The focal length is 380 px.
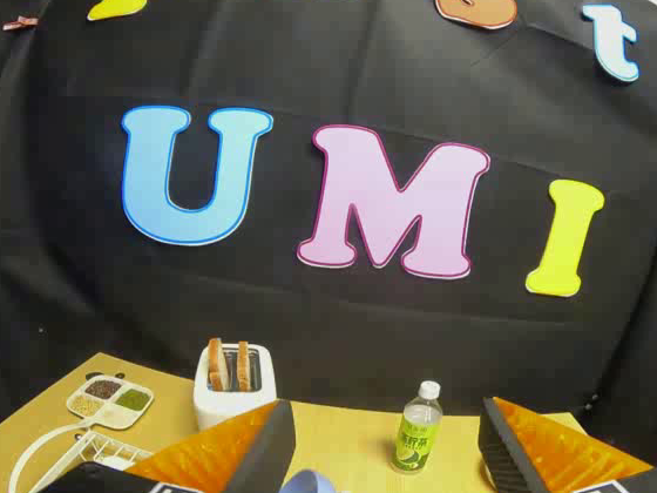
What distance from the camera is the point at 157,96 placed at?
668 mm

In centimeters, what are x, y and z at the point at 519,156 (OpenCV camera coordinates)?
(37.9, -21.4, 69.1)

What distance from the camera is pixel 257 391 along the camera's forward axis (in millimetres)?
507

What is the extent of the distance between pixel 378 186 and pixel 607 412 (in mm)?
1003

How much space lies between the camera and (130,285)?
2.454 ft

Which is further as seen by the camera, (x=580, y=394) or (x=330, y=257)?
(x=580, y=394)

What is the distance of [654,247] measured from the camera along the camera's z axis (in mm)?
736

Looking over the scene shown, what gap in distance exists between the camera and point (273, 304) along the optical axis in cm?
74.6

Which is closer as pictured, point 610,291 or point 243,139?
point 243,139

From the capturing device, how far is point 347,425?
0.641 m

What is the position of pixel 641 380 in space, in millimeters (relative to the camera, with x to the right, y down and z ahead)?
(840, 434, 734)

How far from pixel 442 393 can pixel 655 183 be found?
0.815 meters

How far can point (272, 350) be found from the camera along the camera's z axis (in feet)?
2.511

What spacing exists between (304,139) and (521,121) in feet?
1.442

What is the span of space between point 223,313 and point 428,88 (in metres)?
0.649

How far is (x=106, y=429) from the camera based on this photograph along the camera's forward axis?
516 mm

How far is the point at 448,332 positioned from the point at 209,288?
1.648 ft

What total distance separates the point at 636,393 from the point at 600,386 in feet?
0.391

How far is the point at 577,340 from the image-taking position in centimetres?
77.9

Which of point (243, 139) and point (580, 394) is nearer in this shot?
point (243, 139)

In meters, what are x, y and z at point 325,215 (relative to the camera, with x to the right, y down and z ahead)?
(-0.006, -0.066, 0.709)
